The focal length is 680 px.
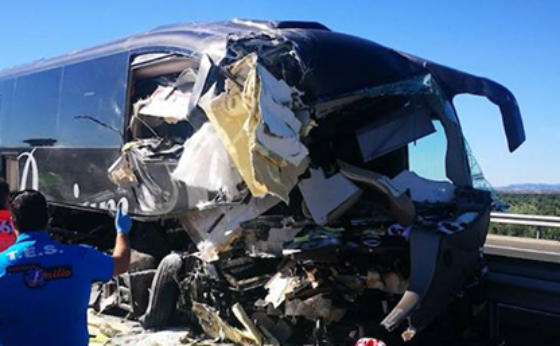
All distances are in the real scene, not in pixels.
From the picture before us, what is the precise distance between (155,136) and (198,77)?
1810 millimetres

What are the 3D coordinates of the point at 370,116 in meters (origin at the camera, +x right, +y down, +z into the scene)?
(0.87, -0.54, 6.53)

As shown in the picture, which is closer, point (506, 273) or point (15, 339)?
point (15, 339)

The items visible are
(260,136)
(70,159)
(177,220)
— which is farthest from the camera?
(70,159)

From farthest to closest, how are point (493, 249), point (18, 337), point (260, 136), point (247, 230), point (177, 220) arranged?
point (493, 249) > point (177, 220) > point (247, 230) > point (260, 136) > point (18, 337)

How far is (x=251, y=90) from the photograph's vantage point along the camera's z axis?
211 inches

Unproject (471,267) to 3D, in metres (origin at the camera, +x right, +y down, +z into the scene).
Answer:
(1.64, 0.81, 5.82)

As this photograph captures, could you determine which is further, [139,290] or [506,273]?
[139,290]

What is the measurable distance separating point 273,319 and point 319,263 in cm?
94

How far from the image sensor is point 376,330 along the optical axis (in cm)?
562

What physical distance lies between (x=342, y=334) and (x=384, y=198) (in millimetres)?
1225

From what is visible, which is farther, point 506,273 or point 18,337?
point 506,273

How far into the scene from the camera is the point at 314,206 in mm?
5617

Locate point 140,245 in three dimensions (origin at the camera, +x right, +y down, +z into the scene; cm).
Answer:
(-168, 88, 820)

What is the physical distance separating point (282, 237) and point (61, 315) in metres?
3.00

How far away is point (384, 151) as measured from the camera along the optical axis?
6.32 meters

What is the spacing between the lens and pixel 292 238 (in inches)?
230

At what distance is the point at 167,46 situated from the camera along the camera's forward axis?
287 inches

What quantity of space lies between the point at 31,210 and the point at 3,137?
8.55 metres

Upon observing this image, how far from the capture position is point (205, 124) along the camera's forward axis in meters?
5.91

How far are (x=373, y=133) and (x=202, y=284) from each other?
223 centimetres

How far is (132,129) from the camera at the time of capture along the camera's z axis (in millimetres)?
7561

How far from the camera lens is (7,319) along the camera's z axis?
10.2 feet
